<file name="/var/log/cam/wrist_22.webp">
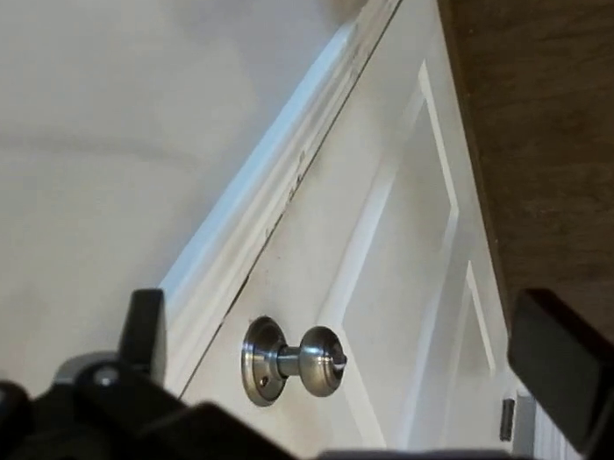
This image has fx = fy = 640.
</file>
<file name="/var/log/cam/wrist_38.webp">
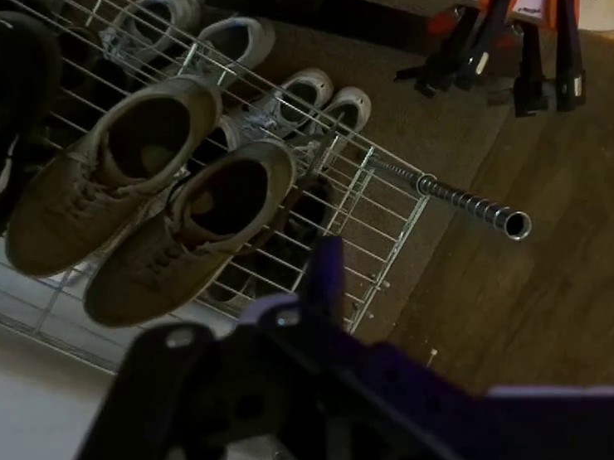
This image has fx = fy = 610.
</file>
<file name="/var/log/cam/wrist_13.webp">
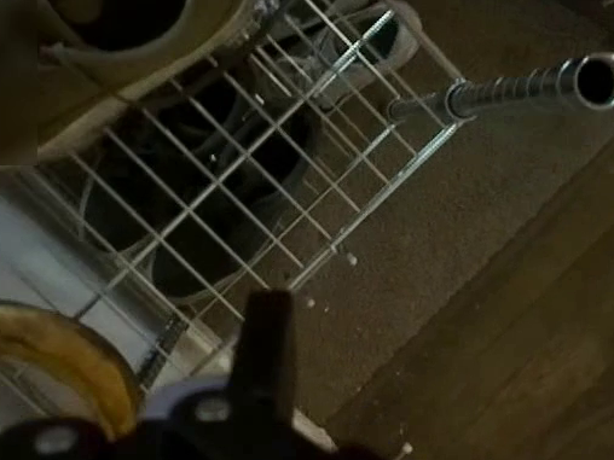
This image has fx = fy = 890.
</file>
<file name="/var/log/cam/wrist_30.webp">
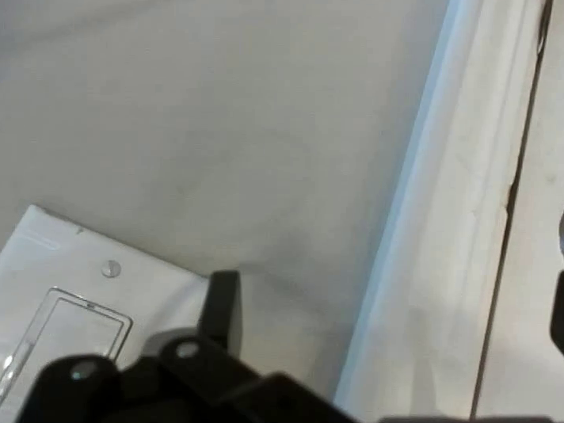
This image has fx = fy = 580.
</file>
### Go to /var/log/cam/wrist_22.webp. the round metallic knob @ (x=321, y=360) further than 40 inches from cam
no

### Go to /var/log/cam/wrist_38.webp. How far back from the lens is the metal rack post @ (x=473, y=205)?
The metal rack post @ (x=473, y=205) sits about 22.6 inches away.

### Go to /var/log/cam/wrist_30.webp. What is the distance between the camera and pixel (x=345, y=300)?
Pixel (x=345, y=300) sits about 10.5 inches away.

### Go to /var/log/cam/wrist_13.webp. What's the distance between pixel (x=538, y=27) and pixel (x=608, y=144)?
About 8.9 inches apart.

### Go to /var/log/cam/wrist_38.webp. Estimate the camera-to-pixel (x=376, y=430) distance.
Roughly 3.4 inches from the viewpoint.

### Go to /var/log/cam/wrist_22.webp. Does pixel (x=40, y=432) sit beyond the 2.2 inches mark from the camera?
yes

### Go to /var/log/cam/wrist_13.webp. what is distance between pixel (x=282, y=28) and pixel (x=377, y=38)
About 5.2 inches apart.

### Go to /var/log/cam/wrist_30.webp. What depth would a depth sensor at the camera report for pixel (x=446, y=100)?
Looks like 12.5 inches.

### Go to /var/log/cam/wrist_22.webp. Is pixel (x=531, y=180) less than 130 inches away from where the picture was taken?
yes

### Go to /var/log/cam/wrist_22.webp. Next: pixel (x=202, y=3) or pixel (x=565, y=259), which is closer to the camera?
It's pixel (x=202, y=3).

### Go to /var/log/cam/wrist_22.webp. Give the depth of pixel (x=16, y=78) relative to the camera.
Pixel (x=16, y=78) sits about 11.6 inches away.

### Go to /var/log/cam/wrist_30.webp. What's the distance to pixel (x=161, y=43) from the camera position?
It's 11.2 inches away.

